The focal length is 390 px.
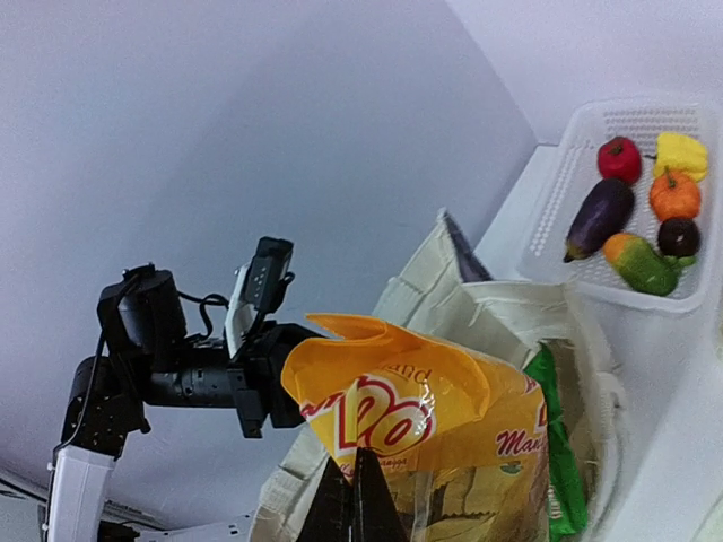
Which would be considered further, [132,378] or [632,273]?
[632,273]

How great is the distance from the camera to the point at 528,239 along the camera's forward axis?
1.636ft

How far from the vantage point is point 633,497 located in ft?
0.988

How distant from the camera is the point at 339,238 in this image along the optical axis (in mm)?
571

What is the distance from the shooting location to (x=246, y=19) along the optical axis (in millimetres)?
422

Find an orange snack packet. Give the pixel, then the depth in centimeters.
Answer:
(418, 407), 10.1 centimeters

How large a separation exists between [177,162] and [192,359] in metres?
0.266

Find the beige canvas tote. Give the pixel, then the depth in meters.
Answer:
(452, 294), 0.310 meters

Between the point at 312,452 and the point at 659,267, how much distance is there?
453mm

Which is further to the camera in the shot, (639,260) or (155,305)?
(639,260)

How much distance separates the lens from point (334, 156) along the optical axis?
0.534 m

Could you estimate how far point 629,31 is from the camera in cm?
37.2

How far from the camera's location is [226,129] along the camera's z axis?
1.492 feet

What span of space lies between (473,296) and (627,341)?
0.927 feet

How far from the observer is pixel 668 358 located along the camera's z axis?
356mm

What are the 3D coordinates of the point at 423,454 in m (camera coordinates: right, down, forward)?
(0.019, 0.051, 0.099)

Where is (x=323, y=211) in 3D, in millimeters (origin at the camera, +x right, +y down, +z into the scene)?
(-42, -86, 548)

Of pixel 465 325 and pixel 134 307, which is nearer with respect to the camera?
pixel 134 307

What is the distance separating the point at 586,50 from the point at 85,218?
0.745m
